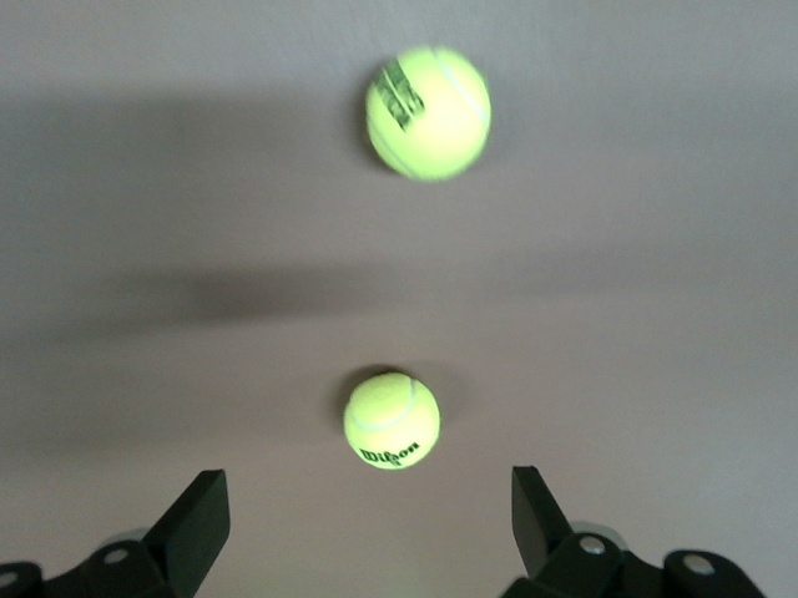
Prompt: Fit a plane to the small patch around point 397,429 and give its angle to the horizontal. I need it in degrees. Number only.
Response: 29

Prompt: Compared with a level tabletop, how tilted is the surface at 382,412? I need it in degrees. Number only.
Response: 50

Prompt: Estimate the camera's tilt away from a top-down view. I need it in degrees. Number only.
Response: 27

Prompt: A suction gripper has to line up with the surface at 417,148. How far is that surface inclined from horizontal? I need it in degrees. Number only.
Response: 24

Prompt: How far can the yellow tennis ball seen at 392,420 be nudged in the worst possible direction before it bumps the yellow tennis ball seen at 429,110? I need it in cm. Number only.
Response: 14.2

